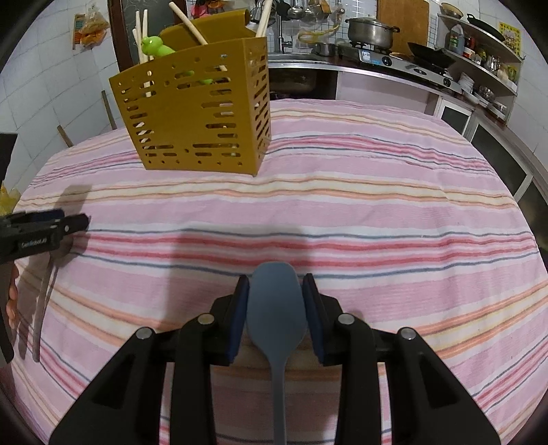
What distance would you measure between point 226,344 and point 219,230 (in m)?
0.100

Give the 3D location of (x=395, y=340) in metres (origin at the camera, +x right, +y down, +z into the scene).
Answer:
(0.046, 0.044, 0.062)

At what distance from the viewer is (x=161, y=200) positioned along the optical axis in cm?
18.1

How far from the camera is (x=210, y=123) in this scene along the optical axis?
165 millimetres

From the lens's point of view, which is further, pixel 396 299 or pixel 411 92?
pixel 411 92

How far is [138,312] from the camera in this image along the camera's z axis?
0.115 m

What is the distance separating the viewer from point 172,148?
19.3cm

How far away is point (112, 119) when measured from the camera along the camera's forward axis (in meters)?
1.235

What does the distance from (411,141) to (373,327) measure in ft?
0.838

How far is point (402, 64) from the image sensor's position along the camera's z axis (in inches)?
25.87

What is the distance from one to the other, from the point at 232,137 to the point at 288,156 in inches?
2.51

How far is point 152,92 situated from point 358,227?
0.706 feet

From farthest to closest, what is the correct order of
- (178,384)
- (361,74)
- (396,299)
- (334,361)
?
1. (361,74)
2. (396,299)
3. (334,361)
4. (178,384)

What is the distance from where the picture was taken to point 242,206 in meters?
0.170

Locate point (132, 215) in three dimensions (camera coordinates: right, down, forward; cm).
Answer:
(-13.8, -0.9, 17.1)

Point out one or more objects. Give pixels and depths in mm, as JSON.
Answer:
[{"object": "blue-grey silicone spoon", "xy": [276, 314], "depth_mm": 96}, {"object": "pink striped tablecloth", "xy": [376, 205], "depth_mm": 164}, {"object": "mustard-yellow slotted utensil caddy", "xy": [195, 123], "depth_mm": 167}]

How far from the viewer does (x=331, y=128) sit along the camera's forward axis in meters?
0.245

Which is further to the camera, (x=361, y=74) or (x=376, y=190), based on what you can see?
(x=361, y=74)
